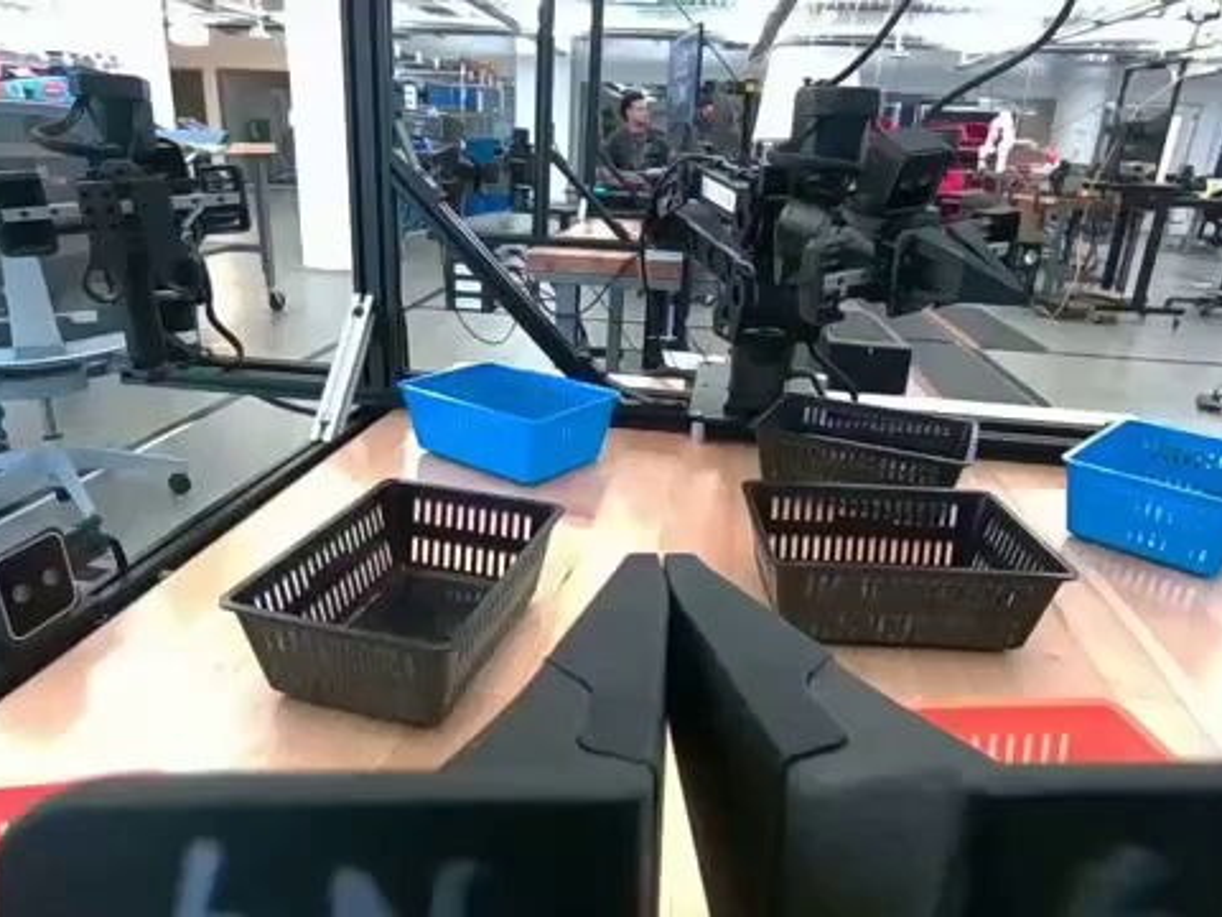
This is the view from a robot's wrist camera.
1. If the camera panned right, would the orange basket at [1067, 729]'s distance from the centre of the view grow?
no
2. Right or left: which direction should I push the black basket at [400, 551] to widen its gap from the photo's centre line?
left
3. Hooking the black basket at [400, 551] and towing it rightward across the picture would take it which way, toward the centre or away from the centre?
toward the centre
